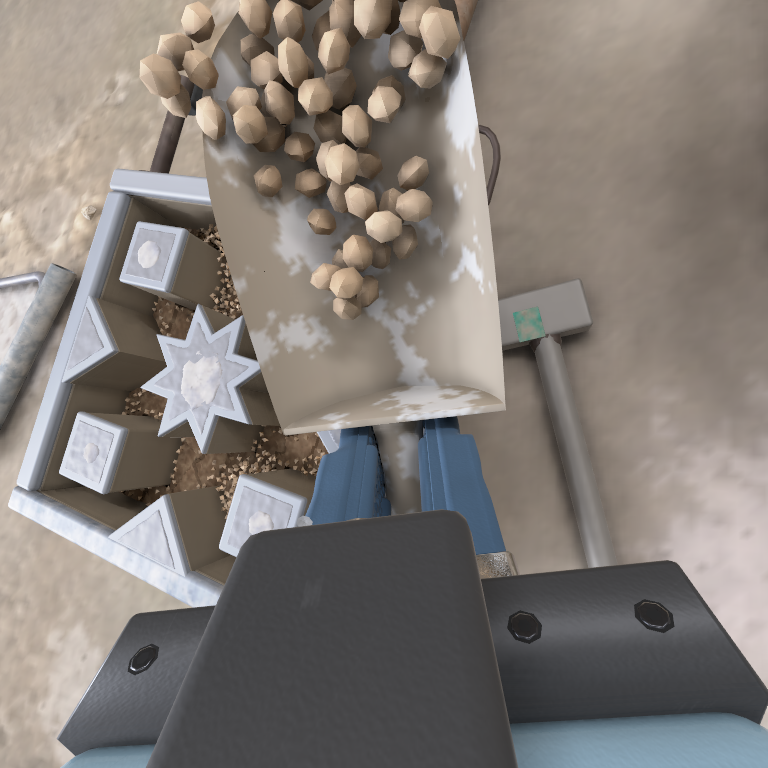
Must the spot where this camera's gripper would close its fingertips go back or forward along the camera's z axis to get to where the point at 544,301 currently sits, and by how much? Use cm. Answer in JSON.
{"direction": "forward", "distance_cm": 10.5}

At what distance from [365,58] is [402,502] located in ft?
0.46

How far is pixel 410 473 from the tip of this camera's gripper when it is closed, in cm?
2.5

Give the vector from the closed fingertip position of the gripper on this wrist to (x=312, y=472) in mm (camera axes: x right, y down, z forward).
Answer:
(-50, 35, 87)

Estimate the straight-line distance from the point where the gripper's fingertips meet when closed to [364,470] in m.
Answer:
0.04

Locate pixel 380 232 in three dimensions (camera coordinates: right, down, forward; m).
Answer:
(-0.001, -0.043, 0.115)

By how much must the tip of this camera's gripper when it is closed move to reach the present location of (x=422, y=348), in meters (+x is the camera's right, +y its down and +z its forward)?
(0.006, -0.030, -0.012)

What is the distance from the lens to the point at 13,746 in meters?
0.37

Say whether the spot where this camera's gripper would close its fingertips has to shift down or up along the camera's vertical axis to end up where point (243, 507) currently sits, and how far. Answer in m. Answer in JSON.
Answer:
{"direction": "down", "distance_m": 0.045}

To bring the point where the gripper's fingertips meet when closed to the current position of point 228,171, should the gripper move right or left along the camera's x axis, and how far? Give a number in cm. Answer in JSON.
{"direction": "left", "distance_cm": 5.4}

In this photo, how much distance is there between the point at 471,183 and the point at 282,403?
0.285 ft

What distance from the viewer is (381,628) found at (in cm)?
4.1

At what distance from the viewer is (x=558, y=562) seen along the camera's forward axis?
0.841 ft

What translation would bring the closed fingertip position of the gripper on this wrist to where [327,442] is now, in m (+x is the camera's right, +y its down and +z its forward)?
(-0.035, 0.011, 0.042)

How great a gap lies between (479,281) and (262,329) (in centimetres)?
6.9

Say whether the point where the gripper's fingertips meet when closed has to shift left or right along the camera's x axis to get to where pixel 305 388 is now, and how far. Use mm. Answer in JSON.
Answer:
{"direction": "left", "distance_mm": 35}

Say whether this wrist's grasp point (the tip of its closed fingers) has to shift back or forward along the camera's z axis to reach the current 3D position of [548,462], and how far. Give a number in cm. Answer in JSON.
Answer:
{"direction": "forward", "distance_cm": 10.8}

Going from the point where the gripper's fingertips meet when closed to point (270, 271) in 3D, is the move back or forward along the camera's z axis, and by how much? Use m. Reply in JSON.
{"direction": "back", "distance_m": 0.024}

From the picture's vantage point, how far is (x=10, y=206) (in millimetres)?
467

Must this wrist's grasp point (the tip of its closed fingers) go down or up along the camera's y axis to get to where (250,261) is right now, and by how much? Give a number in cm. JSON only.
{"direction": "up", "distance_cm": 5.6}
